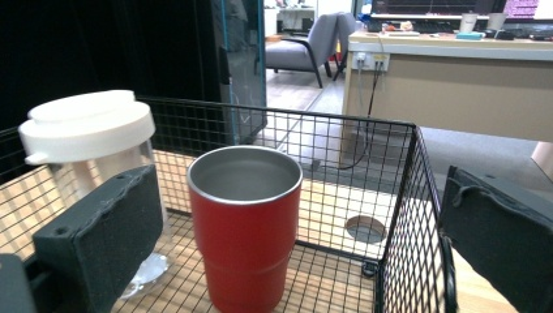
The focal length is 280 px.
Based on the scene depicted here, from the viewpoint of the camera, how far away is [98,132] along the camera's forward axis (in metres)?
0.186

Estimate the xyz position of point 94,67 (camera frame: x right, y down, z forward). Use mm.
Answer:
(-778, -382, 1207)

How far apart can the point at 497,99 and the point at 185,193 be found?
4.768 ft

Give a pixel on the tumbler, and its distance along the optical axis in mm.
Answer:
(244, 221), 181 mm

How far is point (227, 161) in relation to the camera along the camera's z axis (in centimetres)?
24.9

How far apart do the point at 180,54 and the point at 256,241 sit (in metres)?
1.274

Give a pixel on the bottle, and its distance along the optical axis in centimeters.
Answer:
(91, 137), 18.5 centimeters

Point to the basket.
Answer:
[403, 215]

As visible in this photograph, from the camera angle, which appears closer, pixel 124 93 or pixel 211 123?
pixel 124 93

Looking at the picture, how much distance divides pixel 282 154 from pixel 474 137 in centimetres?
227.5

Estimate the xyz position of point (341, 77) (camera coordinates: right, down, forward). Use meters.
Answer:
(0.802, -0.969, 3.492)

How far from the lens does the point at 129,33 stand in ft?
4.136

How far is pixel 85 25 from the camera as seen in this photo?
1.143 metres

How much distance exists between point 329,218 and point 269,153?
0.167 metres

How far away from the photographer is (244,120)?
178.2 centimetres

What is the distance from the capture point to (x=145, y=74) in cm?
136.2

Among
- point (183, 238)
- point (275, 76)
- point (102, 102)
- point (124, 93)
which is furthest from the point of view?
point (275, 76)

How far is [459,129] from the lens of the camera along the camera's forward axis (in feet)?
4.519

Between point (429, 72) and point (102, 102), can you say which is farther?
point (429, 72)

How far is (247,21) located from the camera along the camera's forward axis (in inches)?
62.02
